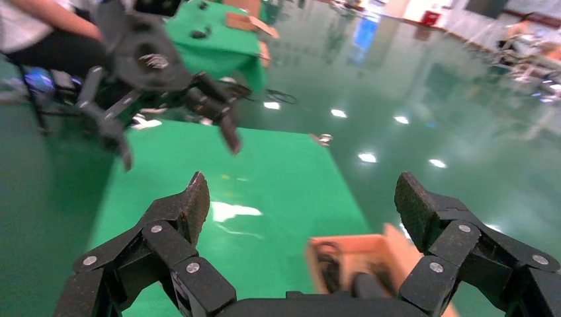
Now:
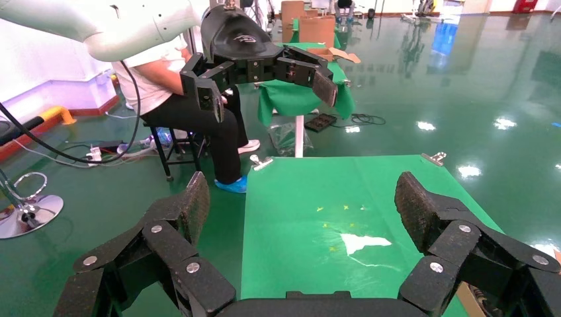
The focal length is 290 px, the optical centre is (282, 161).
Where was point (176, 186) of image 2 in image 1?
[57, 143]
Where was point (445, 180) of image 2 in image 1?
[325, 160]
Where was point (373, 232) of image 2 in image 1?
[245, 201]
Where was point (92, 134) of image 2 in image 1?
out of view
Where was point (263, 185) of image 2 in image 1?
[144, 147]
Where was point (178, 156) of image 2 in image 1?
[59, 107]
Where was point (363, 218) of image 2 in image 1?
[238, 188]
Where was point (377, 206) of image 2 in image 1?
[256, 178]
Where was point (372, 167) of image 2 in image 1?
[262, 140]
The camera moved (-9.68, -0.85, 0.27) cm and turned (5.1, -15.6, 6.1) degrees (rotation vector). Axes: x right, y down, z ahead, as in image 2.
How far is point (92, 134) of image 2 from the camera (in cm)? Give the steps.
Match in image 1: out of view, so can't triangulate
Estimated depth ≈ 226.6 cm
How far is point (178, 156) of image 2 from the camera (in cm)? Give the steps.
Match in image 1: (59, 107)
Lens distortion: small
Without the rotation = (59, 107) rotated by (-5.1, 15.6, -6.1) degrees = (164, 156)
Parallax in x = 164 − 178 = -14 px
Pixels from centre = 164 − 282 = -118 px
Depth = (focal length × move right − pixels from centre × move ahead) ÷ parallax = (290 × (-9.68) − (-118) × 0.27) ÷ (-14) = (-2807.2 − (-31.86)) ÷ (-14) = -2775.34 ÷ (-14) = 198.2 cm
